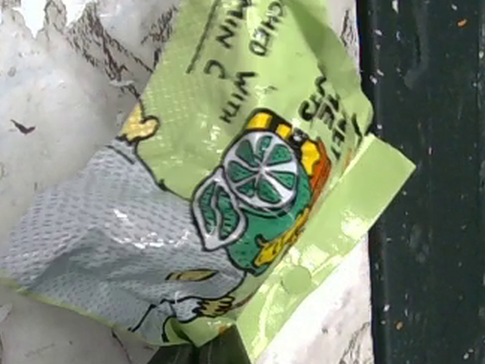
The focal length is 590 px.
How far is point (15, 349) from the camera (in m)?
0.14
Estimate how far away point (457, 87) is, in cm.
17.7
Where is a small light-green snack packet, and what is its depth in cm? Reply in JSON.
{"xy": [246, 173], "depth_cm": 11.1}
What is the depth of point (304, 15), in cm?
11.3
